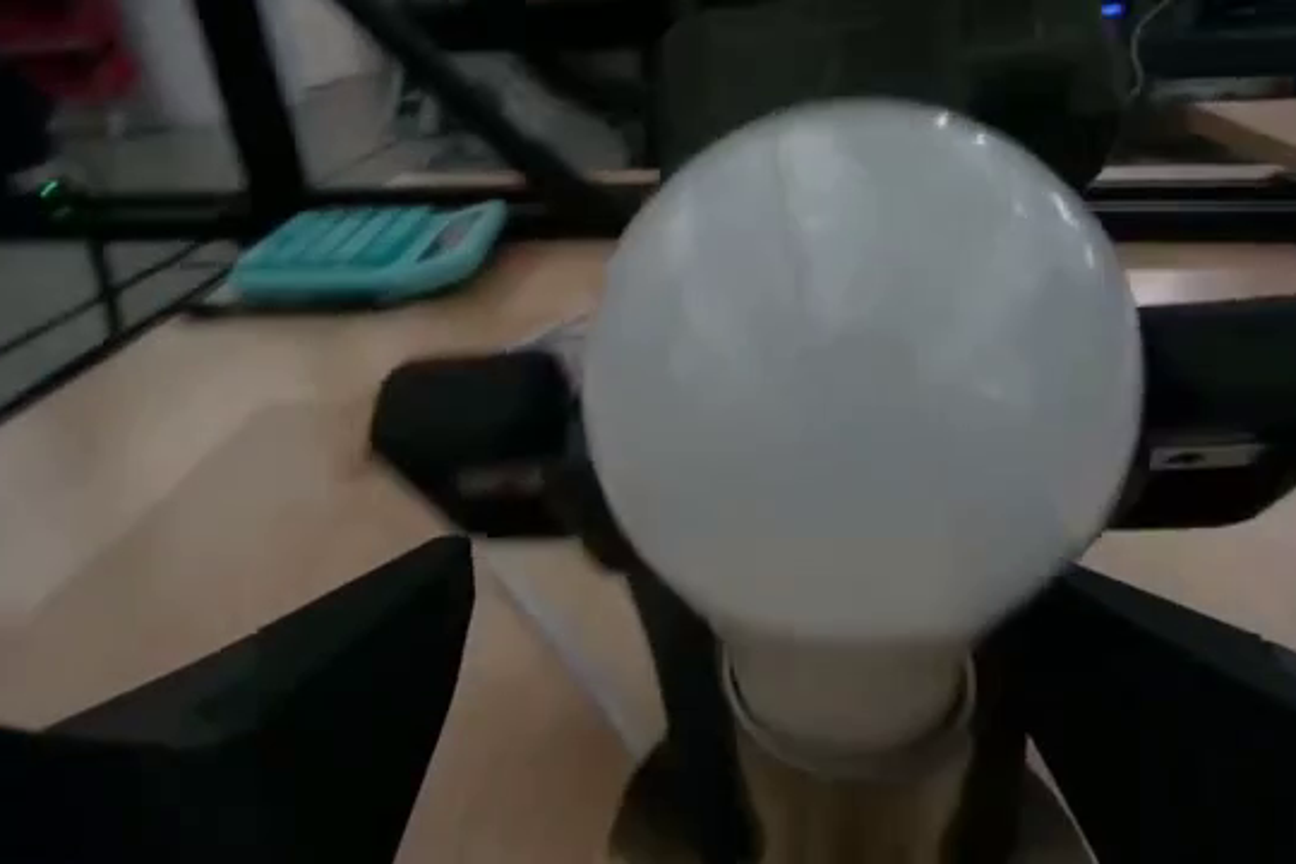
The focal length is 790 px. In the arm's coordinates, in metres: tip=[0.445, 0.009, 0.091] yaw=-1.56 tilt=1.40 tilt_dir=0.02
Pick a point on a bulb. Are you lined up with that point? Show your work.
Bulb: at (862, 380)
Going straight down, the gripper lands at: (719, 705)
Offset right in the picture ≈ 0.012 m
Offset up in the picture ≈ -0.022 m (measured parallel to the ground, though from here the point appears above the landing spot)
Picture right, in the arm's axes = (cos(yaw), sin(yaw)) = (cos(-1.56), sin(-1.56)) = (0.011, -1.000)
Picture up, in the arm's axes = (-sin(yaw), cos(yaw)) = (1.000, 0.011)
Move = offset right × picture right + offset up × picture up = 0.012 × (0.011, -1.000) + (-0.022) × (1.000, 0.011) = (-0.022, -0.012) m
Target = tip + move = (0.445, 0.009) + (-0.022, -0.012) = (0.423, -0.003) m
Length of the move = √((-0.022)² + (-0.012)²) = 0.025 m
Lined up (within 0.02 m)? 0.025 ≥ 0.02, so no
